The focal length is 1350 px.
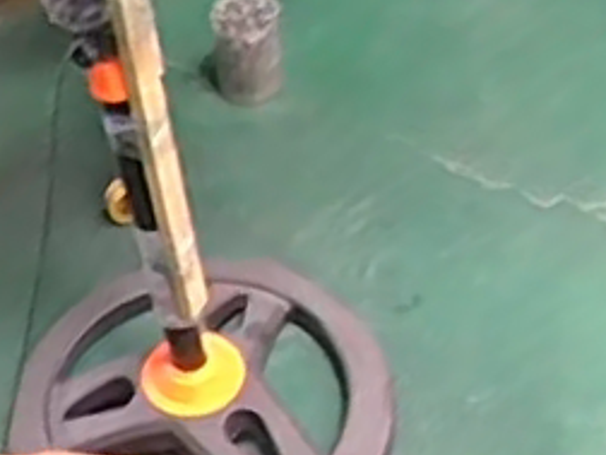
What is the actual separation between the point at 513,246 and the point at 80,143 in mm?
613

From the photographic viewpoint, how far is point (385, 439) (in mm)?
1659

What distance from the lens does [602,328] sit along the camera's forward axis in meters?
1.818

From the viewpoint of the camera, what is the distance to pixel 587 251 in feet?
6.269

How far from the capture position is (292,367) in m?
1.721

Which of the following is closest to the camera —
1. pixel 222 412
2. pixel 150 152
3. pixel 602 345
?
pixel 150 152

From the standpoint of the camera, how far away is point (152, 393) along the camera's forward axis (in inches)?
63.87

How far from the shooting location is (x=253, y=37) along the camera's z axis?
6.746 feet

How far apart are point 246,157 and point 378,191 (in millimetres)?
203

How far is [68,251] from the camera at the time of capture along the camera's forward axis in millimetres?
1924

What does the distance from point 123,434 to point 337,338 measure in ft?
0.979

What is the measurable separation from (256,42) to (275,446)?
70.6 centimetres

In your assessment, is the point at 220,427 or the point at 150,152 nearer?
the point at 150,152

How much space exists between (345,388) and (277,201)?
34.5 cm

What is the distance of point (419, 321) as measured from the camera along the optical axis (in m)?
1.795

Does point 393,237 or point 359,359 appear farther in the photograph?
point 393,237

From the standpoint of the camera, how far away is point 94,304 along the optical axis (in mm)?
1668

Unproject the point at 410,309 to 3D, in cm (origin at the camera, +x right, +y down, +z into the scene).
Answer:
(14.2, 10.9, 181.5)

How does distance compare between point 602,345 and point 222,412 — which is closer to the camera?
point 222,412

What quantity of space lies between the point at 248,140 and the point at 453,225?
34.1 cm

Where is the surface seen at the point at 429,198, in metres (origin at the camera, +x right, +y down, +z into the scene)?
(0.179, -0.040, 1.958)

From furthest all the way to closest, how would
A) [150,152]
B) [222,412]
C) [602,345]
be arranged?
[602,345] > [222,412] > [150,152]

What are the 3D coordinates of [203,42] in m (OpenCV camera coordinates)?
(-0.164, -0.301, 2.216)
